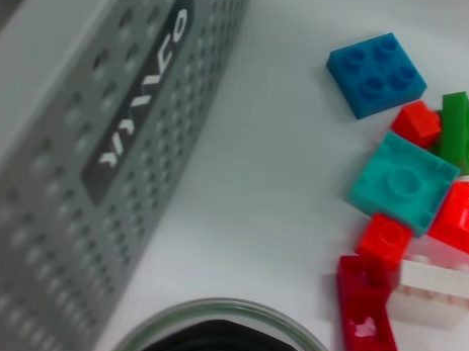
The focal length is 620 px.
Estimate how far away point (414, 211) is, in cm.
23.2
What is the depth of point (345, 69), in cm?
26.0
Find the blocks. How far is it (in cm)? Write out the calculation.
Pixel: (404, 182)
Opposite edges: (365, 164), (439, 206)
Size in pixels = √((439 − 365)² + (206 − 164)²) = 85 px
Actual size ≈ 3.1 cm
Depth = focal length × actual size ÷ size in pixels = 620 × 3.1 ÷ 85 = 22.6 cm
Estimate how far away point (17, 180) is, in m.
0.096
